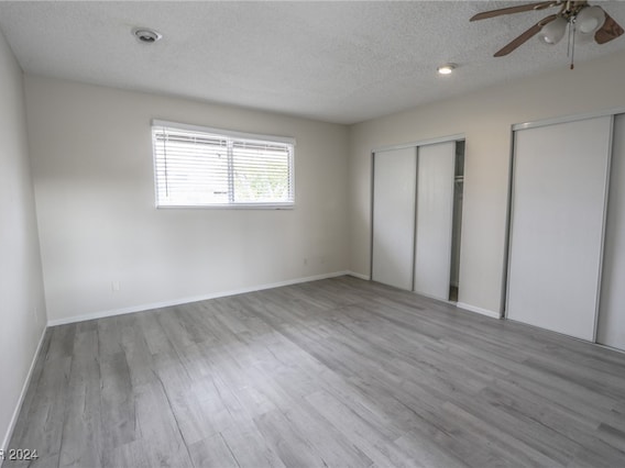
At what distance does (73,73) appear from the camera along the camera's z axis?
3242mm

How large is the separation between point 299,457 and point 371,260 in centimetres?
386

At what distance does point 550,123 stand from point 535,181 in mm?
568

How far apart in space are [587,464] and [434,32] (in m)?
2.83

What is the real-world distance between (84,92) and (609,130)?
5072mm

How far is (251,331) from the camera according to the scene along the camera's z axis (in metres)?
3.36

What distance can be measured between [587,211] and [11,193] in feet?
15.5

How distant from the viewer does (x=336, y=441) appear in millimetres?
1818

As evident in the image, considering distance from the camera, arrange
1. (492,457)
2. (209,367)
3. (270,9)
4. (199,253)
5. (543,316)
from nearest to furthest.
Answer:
(492,457) → (270,9) → (209,367) → (543,316) → (199,253)

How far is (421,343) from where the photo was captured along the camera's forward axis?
3.00 metres

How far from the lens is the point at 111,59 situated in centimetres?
292

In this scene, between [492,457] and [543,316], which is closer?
[492,457]

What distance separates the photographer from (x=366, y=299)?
437 centimetres

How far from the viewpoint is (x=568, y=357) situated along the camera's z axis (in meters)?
2.67

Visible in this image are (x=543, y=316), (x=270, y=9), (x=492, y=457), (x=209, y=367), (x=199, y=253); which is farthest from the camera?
(x=199, y=253)

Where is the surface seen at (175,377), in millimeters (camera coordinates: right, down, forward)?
(-1034, 1092, 2521)

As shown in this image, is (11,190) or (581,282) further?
(581,282)

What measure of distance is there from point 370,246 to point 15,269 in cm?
423

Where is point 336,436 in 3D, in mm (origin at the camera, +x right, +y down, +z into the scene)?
(140, 1161, 1850)

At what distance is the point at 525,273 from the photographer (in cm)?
333

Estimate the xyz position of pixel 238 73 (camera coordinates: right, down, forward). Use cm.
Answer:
(-71, -155, 316)

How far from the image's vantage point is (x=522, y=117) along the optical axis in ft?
10.7

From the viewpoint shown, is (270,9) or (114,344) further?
(114,344)
